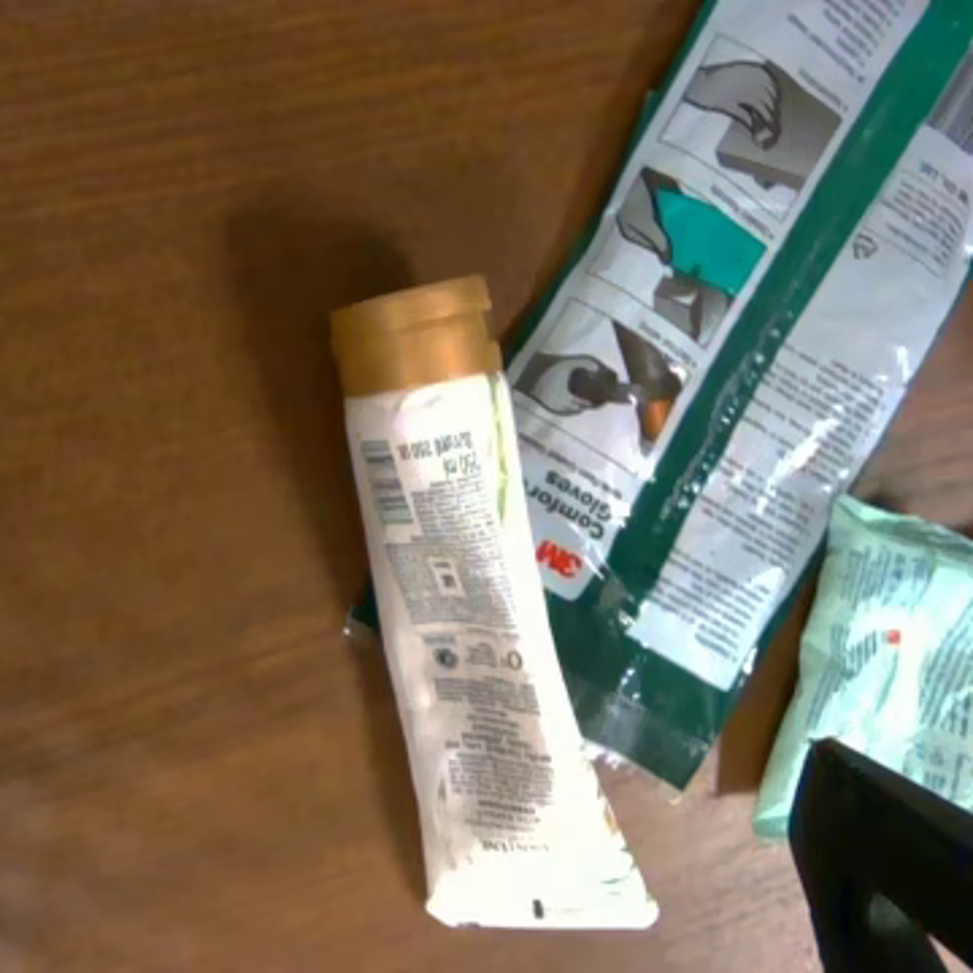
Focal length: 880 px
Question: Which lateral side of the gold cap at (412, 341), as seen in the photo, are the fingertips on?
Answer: Left

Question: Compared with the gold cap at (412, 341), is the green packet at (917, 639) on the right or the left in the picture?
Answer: Right

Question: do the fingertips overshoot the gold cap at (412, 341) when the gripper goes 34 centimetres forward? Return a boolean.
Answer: True

